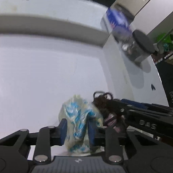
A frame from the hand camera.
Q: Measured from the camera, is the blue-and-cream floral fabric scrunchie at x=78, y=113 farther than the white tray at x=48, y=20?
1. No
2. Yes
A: 1
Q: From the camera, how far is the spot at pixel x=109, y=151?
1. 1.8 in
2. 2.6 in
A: 2
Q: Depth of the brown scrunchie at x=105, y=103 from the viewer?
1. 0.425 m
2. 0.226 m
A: 2
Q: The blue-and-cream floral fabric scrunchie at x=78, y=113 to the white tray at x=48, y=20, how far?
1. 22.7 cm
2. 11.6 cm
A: 1
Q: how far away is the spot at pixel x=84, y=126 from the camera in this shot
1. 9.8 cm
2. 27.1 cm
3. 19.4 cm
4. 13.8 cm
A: 4
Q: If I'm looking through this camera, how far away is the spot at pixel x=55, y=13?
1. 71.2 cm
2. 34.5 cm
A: 2
